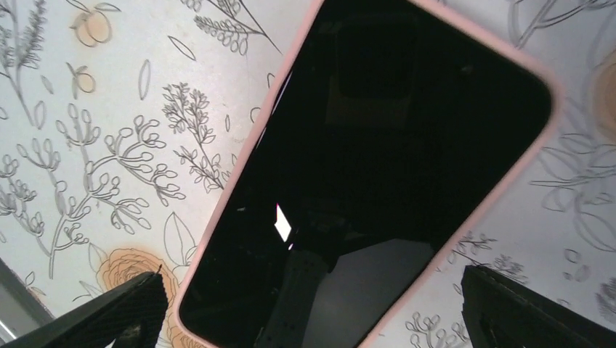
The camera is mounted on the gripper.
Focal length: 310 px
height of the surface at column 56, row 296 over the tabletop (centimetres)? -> 0.0 cm
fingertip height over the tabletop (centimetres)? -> 2.7 cm
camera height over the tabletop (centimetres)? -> 10.4 cm
